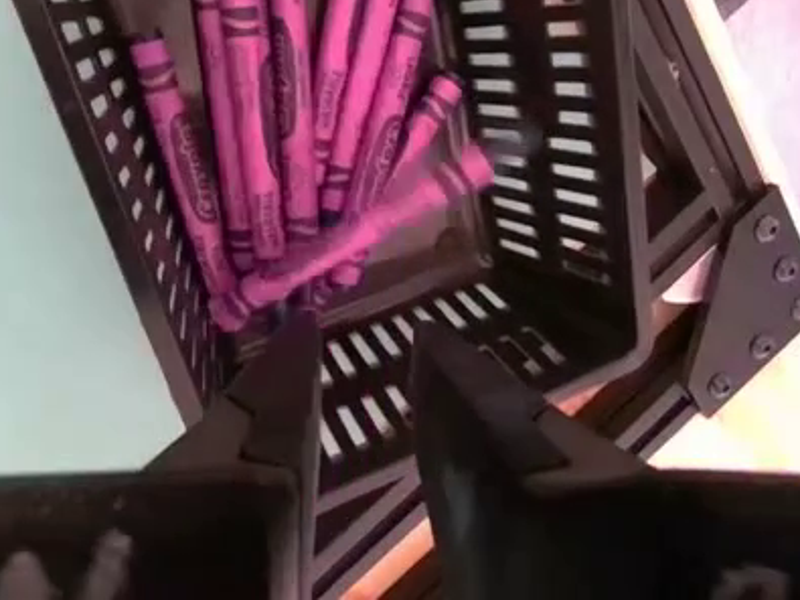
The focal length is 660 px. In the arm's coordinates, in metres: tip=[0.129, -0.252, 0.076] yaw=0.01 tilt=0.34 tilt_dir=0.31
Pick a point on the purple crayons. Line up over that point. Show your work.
Purple crayons: pixel (282, 73)
Where the gripper would land: (266, 246)
Offset right in the image ≈ 0.005 m
Offset up in the image ≈ 0.043 m
Image right, in the arm's axes = (cos(yaw), sin(yaw)) = (cos(0.01), sin(0.01)) = (1.000, 0.010)
Image up, in the arm's axes = (-sin(yaw), cos(yaw)) = (-0.010, 1.000)
Move = offset right * image right + offset up * image up = 0.005 * (1.000, 0.010) + 0.043 * (-0.010, 1.000) = (0.005, 0.043) m
Goal = tip + move = (0.129, -0.252) + (0.005, 0.043) = (0.134, -0.209) m
Length of the move = sqrt(0.005^2 + 0.043^2) = 0.043 m
Lined up to begin with (within 0.02 m)? 0.043 >= 0.02, so no
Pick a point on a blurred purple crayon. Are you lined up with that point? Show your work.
Blurred purple crayon: pixel (351, 246)
Where the gripper would land: (266, 246)
Offset right in the image ≈ 0.023 m
Offset up in the image ≈ -0.002 m
Image right, in the arm's axes = (cos(yaw), sin(yaw)) = (cos(0.01), sin(0.01)) = (1.000, 0.010)
Image up, in the arm's axes = (-sin(yaw), cos(yaw)) = (-0.010, 1.000)
Move = offset right * image right + offset up * image up = 0.023 * (1.000, 0.010) + (-0.002) * (-0.010, 1.000) = (0.023, -0.002) m
Goal = tip + move = (0.129, -0.252) + (0.023, -0.002) = (0.152, -0.254) m
Length of the move = sqrt(0.023^2 + (-0.002)^2) = 0.023 m
Lined up (within 0.02 m)? 0.023 >= 0.02, so no
